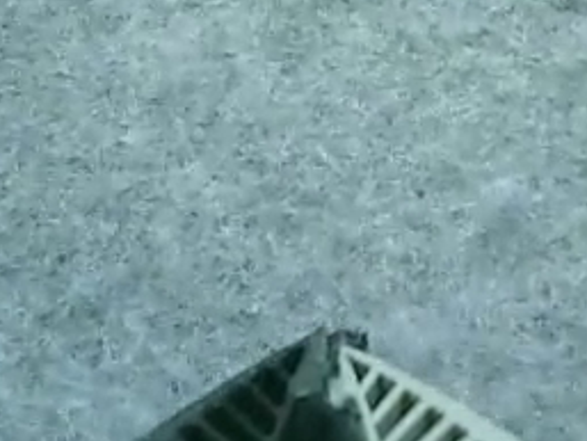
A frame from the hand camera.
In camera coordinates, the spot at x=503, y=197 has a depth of 196 mm.
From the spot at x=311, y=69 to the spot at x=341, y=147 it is 20 mm.
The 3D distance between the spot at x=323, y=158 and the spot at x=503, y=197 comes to 37 mm.
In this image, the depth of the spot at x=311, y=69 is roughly 216 mm.
